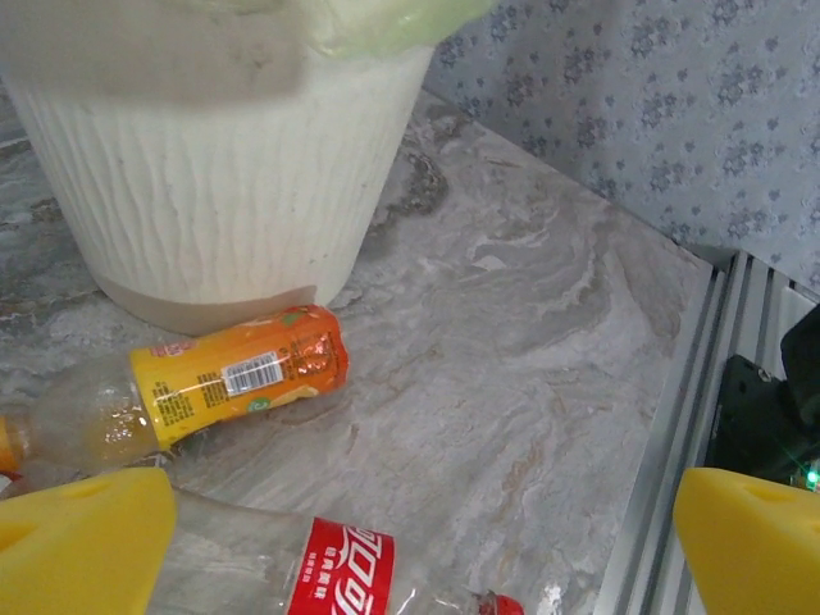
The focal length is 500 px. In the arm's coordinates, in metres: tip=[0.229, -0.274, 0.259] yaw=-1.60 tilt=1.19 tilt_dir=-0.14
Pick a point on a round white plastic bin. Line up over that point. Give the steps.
Round white plastic bin: at (218, 192)
Spot straight below the gripper: below the image
Offset right in the image ≈ -0.084 m
Offset up in the image ≈ 0.174 m
Image right, in the arm's axes = (cos(yaw), sin(yaw)) = (cos(-1.60), sin(-1.60)) = (-0.029, -1.000)
Image up, in the arm's axes = (-sin(yaw), cos(yaw)) = (1.000, -0.029)
Move = offset right × image right + offset up × image up = -0.084 × (-0.029, -1.000) + 0.174 × (1.000, -0.029) = (0.176, 0.079) m
Goal = tip + move = (0.229, -0.274) + (0.176, 0.079) = (0.405, -0.195) m
Length of the move = √(0.176² + 0.079²) = 0.193 m
Already lined up (within 0.02 m)? 0.193 ≥ 0.02, so no
